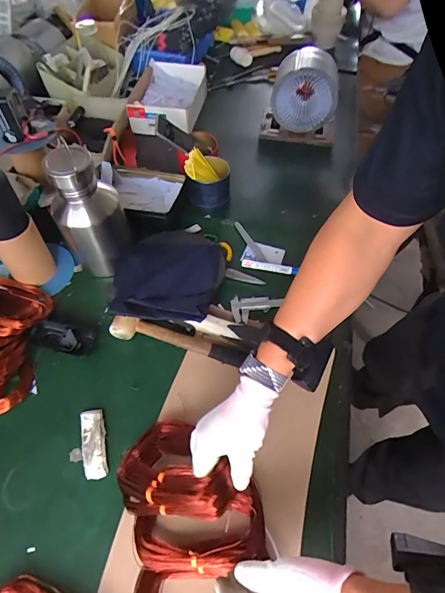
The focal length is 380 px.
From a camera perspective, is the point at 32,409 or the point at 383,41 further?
the point at 383,41

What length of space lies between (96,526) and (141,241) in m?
0.495

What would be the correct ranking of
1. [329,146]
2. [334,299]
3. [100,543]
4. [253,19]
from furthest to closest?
1. [253,19]
2. [329,146]
3. [100,543]
4. [334,299]

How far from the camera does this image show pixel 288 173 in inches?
41.22

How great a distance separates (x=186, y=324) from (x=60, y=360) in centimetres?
22.6

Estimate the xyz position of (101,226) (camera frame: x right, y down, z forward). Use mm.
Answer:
(-214, -123, 663)

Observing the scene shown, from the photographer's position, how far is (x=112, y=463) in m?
0.575

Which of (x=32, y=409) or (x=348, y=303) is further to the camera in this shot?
(x=32, y=409)

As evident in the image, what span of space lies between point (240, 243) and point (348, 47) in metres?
1.090

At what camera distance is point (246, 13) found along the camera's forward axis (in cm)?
147.3

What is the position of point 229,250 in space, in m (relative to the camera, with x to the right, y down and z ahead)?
(0.014, -0.097, 0.794)

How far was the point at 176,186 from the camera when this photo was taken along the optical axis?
0.857 meters

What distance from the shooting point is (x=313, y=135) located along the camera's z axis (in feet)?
3.304

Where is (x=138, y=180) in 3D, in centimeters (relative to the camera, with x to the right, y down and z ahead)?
(-19.8, -27.6, 89.5)

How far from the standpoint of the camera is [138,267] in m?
0.686

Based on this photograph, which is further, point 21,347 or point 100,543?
point 21,347

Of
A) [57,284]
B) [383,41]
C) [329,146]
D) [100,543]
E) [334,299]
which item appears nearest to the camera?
[334,299]

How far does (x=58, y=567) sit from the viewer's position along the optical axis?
508 millimetres

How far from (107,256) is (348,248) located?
453 mm

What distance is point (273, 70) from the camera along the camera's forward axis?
130.4 cm

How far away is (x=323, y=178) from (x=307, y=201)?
81mm

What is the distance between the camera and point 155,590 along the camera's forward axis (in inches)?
18.67

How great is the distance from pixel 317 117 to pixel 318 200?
20.8cm
